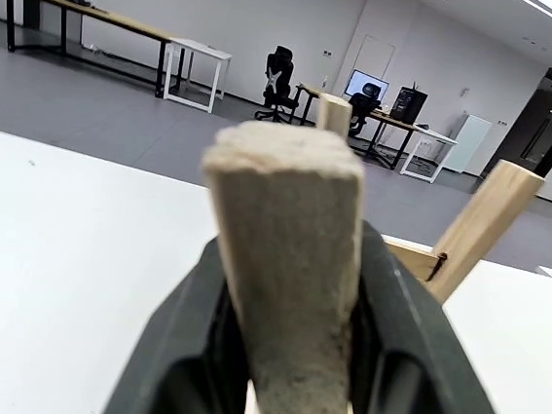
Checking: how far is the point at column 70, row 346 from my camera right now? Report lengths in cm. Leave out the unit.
22.6
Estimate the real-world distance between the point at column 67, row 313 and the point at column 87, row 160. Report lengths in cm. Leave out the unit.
27.9
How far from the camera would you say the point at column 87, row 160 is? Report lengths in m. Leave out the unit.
0.447
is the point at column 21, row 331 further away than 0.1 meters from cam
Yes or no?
Yes
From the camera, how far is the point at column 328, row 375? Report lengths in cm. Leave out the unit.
6.5
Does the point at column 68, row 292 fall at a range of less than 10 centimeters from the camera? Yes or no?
No
